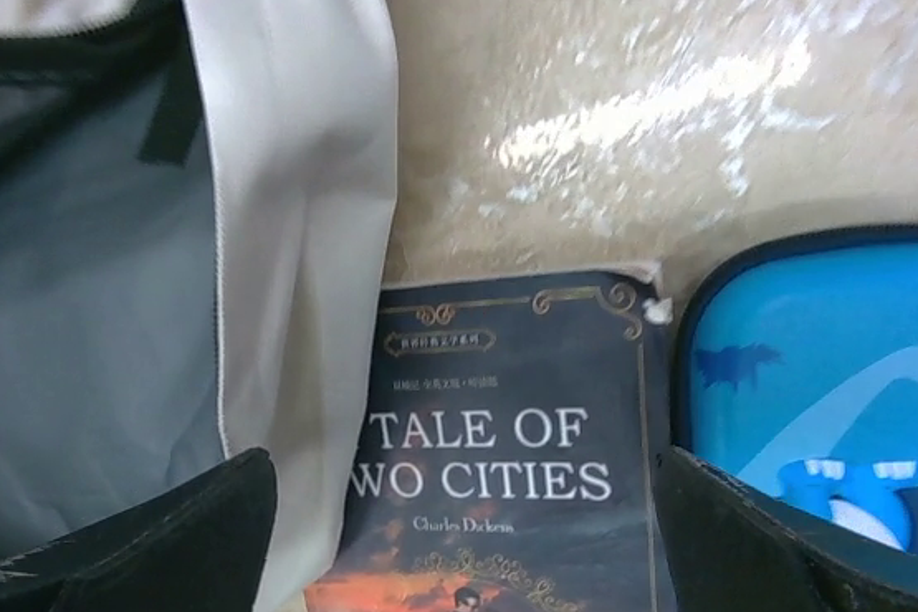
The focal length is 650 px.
1. How far left/right must the TCP travel to sit in line with the bag @ [164, 151]? No need to be exact.
108 millimeters left
2. What is the lateral distance, with direction, from the gripper tips to the book? No need to be exact.
11 millimeters right
3. Project the fingertip-to-book vector onto the approach axis: how long is it? No need to be exact.
approx. 9 millimeters
4. What forward advance puts the fingertips level with the bag @ [164, 151]? No need to be exact.
approx. 130 millimeters
